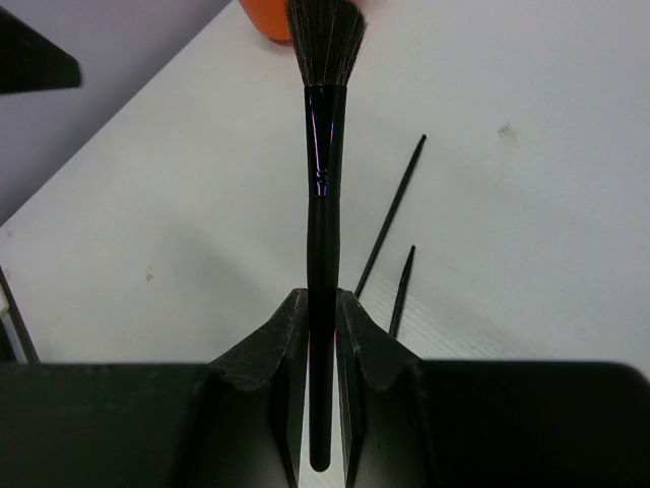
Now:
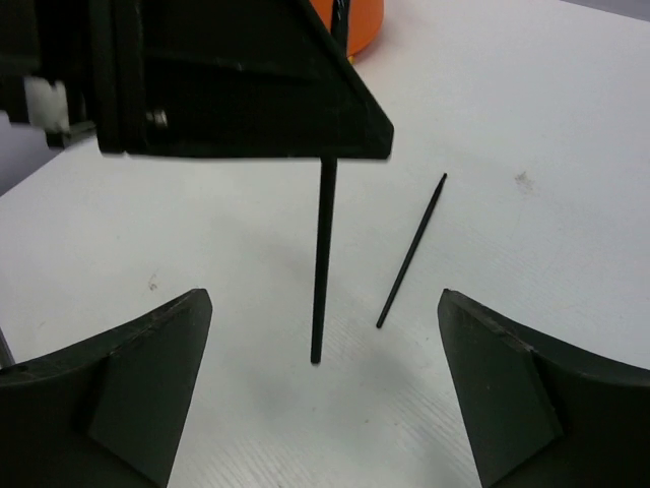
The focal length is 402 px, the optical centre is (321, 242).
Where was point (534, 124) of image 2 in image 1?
[520, 70]
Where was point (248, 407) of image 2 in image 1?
hidden
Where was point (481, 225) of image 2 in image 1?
[461, 184]
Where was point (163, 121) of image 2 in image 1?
moved
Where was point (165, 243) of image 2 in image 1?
[160, 234]
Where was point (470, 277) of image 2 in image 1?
[449, 239]
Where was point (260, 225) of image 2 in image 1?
[245, 207]
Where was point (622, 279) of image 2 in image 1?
[612, 227]
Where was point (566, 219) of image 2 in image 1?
[552, 168]
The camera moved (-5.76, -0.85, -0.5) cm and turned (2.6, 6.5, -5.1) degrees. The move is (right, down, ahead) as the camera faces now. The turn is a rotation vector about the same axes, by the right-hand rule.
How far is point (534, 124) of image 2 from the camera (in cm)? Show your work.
Same point in image 1: (520, 70)
Lens distortion: small
Corrected for the turn = (520, 70) rotated by (-2.6, -6.5, 5.1) degrees = (476, 114)
Disparity in x = 476 − 534 = -58 px
Pixels from centre = 476 − 321 = 155 px
Depth = (focal length × move right − pixels from centre × move ahead) ÷ disparity = (402 × (-5.76) − 155 × (-0.5)) ÷ (-58) = (-2315.52 − (-77.5)) ÷ (-58) = -2238.02 ÷ (-58) = 38.6 cm
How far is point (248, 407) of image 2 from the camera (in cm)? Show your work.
Same point in image 1: hidden, so can't triangulate
Depth by eye ≈ 30.1 cm
